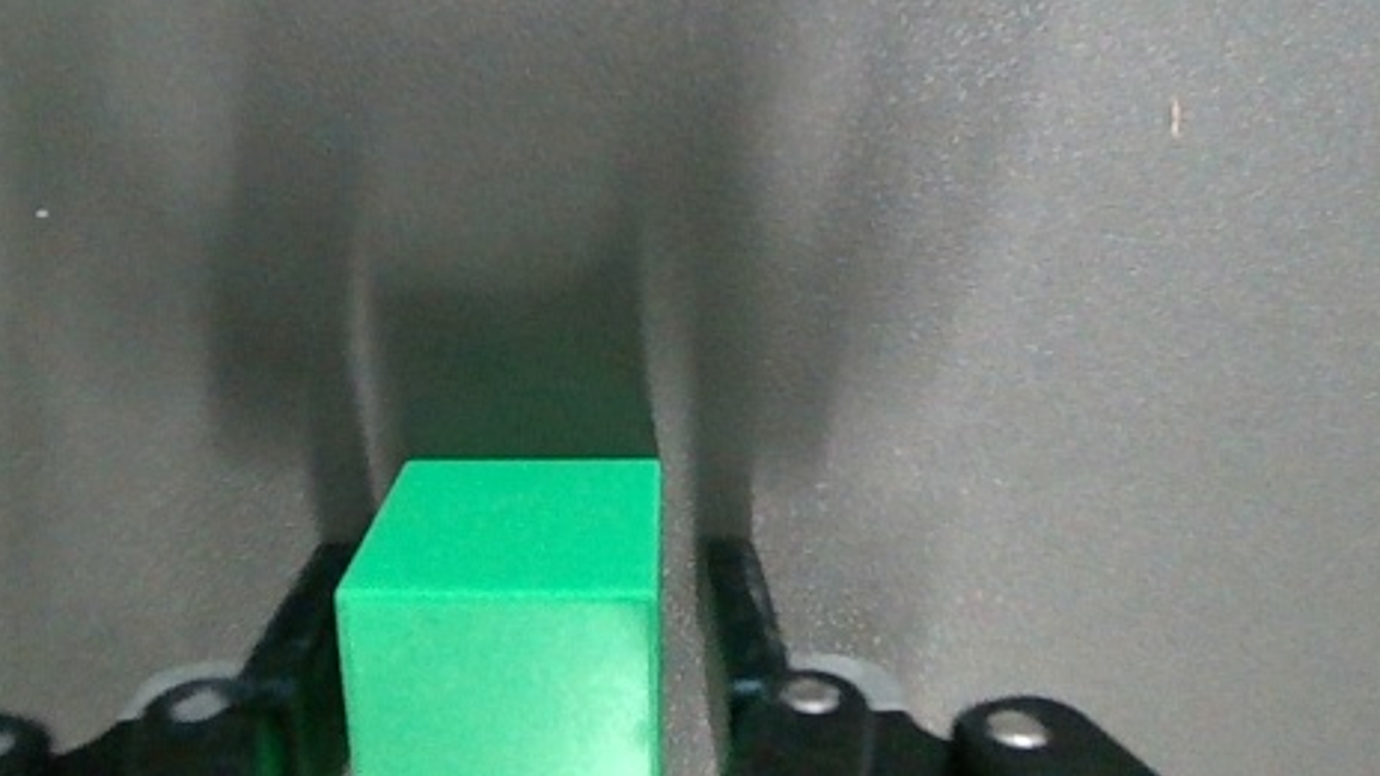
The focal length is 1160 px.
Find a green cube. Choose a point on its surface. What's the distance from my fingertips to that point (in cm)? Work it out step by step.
Where the fingertips would meet: at (537, 656), depth: about 16.4 cm
Green cube: at (498, 596), depth: about 12.3 cm
Forward = object depth - fingertip depth = 12.3 - 16.4 = -4.1 cm
Right of the fingertips: about -0.2 cm
Down from the fingertips: about -2.2 cm
Total distance = sqrt(forward^2 + right^2 + down^2) = sqrt((-4.1)^2 + (-0.2)^2 + (-2.2)^2) = 4.7 cm
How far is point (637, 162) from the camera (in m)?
0.146
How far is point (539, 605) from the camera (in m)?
0.122
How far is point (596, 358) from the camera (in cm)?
15.2
